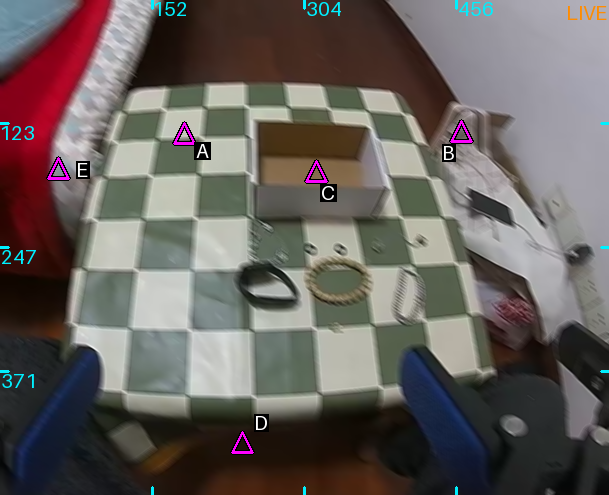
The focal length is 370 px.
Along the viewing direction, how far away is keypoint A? Around 570 mm
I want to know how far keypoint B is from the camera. Around 961 mm
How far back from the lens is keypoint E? Around 496 mm
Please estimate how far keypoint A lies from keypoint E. Around 228 mm
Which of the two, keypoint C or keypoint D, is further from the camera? Keypoint D
